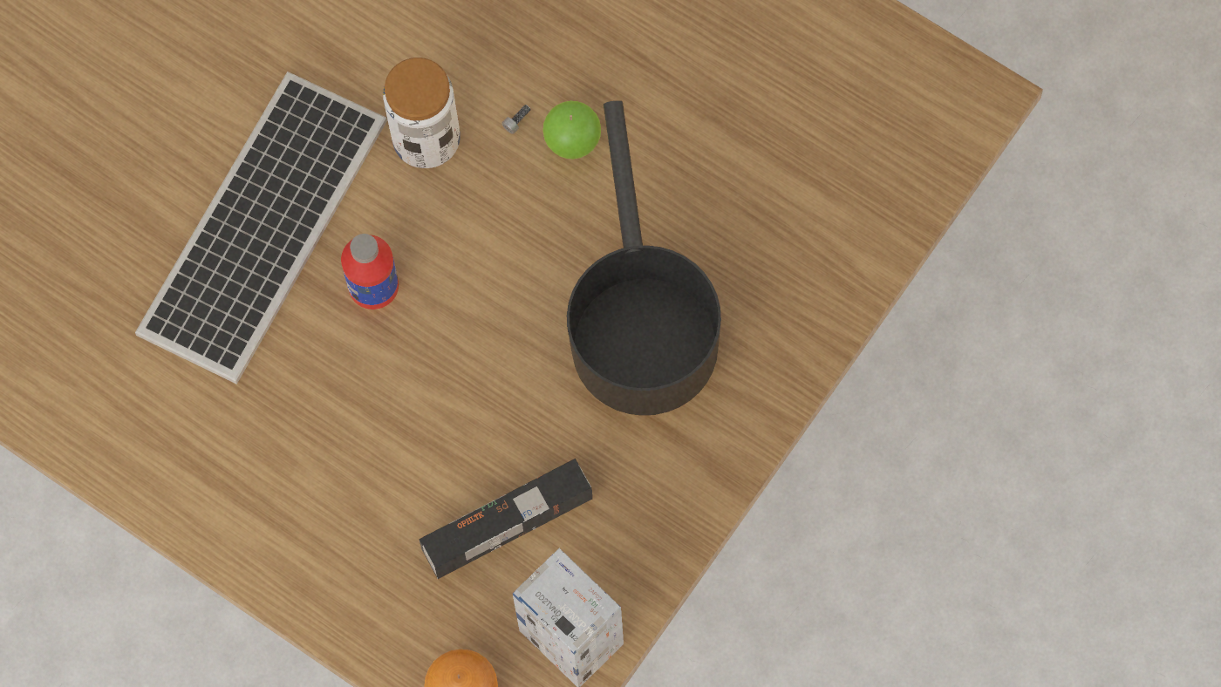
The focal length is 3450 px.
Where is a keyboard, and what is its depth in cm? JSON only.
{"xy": [261, 227], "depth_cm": 392.4}
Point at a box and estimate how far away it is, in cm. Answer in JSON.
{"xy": [506, 519], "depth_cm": 377.5}
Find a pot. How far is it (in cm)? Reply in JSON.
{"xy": [641, 310], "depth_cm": 389.5}
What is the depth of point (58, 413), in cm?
387.4
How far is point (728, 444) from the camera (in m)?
3.845
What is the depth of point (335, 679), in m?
4.699
